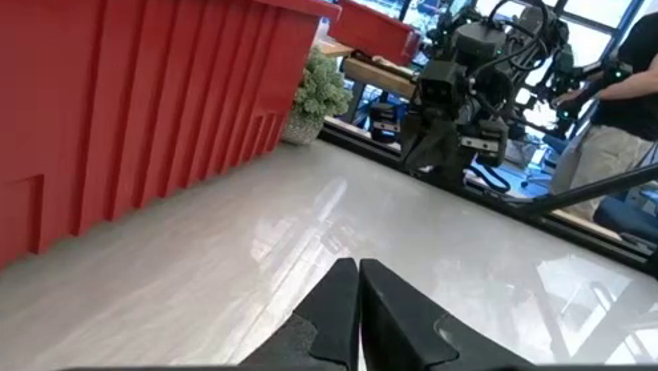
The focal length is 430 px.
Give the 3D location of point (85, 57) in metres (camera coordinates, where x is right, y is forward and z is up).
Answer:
(-0.140, 0.246, 0.073)

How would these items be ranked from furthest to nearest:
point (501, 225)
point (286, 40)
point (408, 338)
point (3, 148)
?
1. point (501, 225)
2. point (286, 40)
3. point (3, 148)
4. point (408, 338)

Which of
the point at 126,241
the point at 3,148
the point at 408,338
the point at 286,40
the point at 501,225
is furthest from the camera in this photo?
the point at 501,225

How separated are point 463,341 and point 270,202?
427mm

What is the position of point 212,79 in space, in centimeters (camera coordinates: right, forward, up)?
(-10.4, 38.1, 9.4)

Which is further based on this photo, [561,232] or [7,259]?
[561,232]

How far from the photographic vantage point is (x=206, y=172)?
45.6cm

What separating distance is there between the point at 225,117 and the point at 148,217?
132 mm

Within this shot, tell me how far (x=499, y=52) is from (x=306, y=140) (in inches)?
12.00

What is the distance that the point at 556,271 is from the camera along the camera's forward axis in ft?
1.909

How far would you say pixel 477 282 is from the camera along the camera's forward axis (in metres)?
0.479

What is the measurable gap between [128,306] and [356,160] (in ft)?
1.662

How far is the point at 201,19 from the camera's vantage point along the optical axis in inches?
12.90

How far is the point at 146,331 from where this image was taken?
10.36 inches

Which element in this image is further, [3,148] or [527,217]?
[527,217]

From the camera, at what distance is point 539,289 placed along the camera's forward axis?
0.515 meters

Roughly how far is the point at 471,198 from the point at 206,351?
583mm

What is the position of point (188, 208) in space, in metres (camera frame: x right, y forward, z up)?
(-0.135, 0.408, -0.022)

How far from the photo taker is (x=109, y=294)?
0.913 feet

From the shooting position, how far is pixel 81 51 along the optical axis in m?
0.241

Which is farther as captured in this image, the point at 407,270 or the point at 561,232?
the point at 561,232

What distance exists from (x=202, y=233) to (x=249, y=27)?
19.2 cm

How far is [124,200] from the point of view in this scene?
347 millimetres
